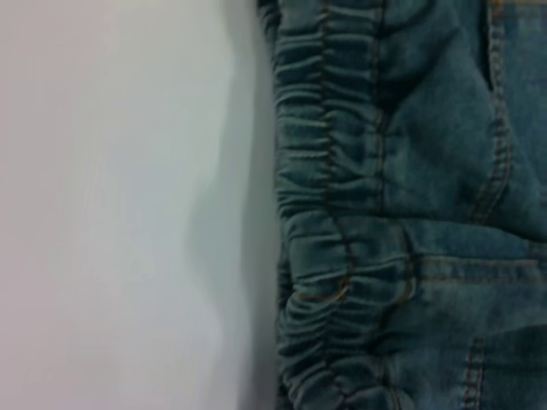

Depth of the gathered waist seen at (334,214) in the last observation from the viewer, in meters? 0.187 m
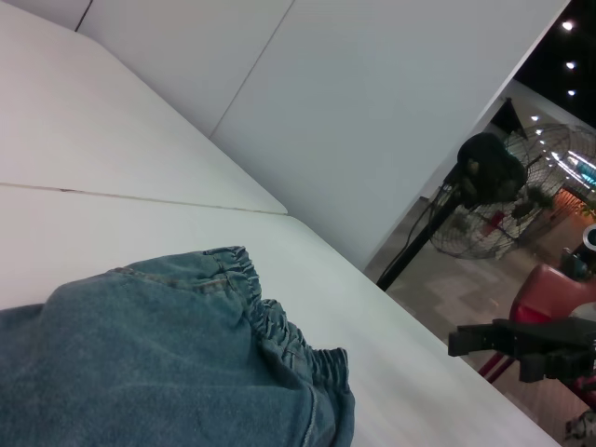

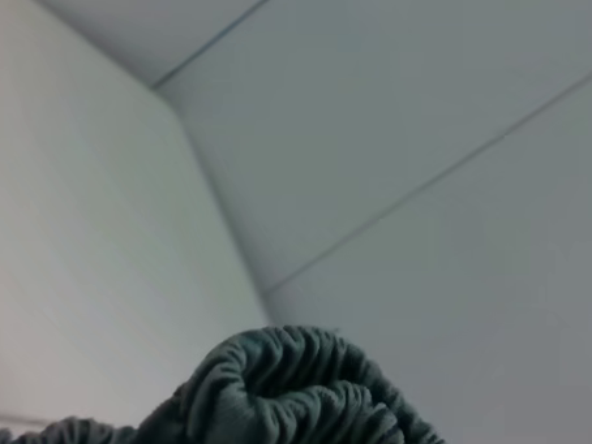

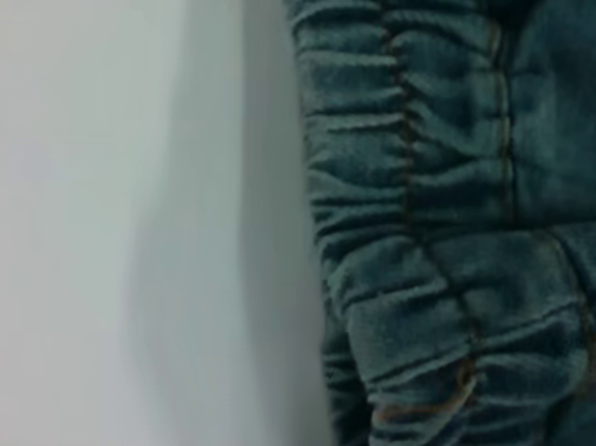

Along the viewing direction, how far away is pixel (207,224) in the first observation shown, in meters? 0.184 m
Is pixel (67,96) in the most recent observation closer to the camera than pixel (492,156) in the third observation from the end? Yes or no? yes
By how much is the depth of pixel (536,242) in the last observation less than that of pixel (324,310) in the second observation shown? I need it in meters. 0.440 m
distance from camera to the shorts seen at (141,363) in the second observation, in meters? 0.330 m
